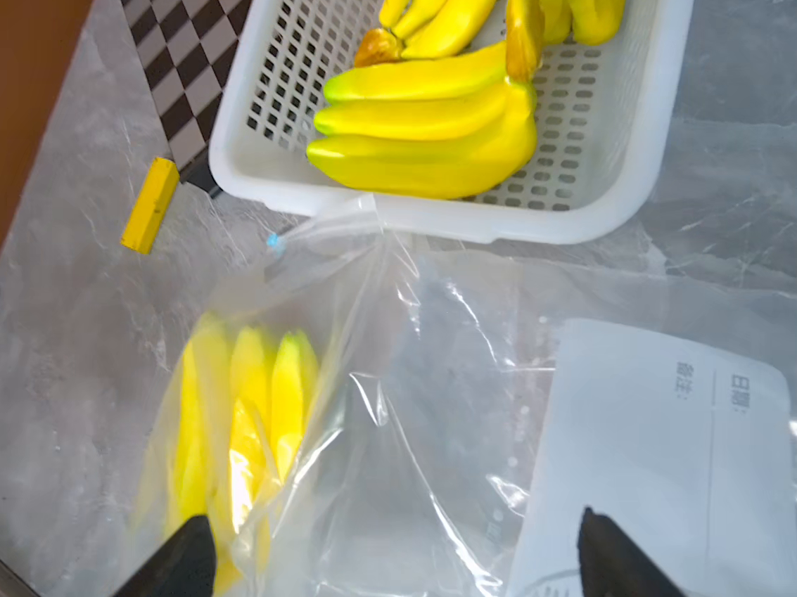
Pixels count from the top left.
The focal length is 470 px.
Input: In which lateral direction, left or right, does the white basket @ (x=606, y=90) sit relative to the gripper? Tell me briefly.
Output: right
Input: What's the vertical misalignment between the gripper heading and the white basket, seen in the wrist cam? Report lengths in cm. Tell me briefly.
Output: Moving 4.8 cm up aligns it.
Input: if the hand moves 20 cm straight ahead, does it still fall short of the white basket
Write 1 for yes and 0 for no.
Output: 1
